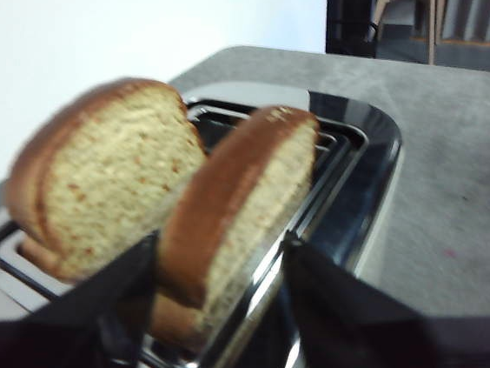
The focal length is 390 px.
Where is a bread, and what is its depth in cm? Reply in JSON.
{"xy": [89, 181], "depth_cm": 17.5}
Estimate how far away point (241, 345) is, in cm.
12.5
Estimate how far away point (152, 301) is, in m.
0.12
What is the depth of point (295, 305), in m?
0.12
